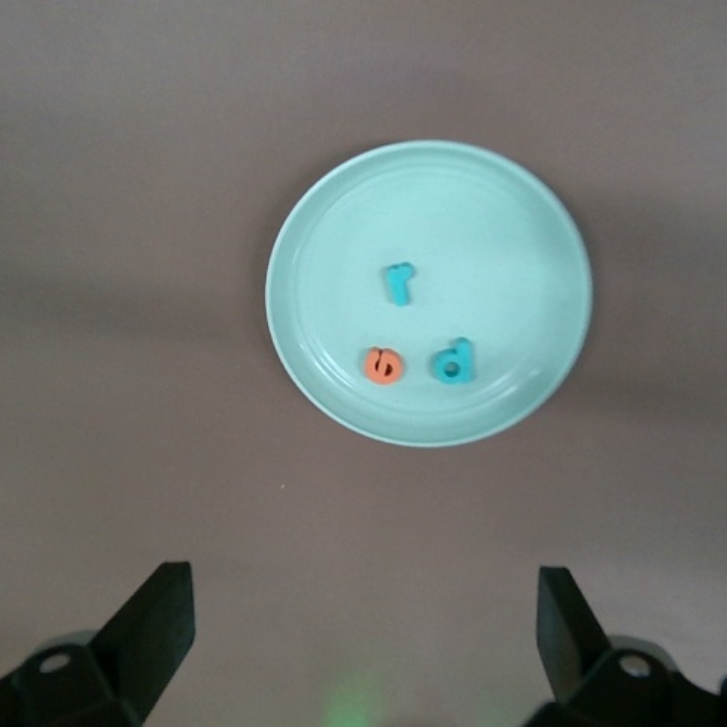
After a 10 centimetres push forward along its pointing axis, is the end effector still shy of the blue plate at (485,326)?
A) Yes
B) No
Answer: A
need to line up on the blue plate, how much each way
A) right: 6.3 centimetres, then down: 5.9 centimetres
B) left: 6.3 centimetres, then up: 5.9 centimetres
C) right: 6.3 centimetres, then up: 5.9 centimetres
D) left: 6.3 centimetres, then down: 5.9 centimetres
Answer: C
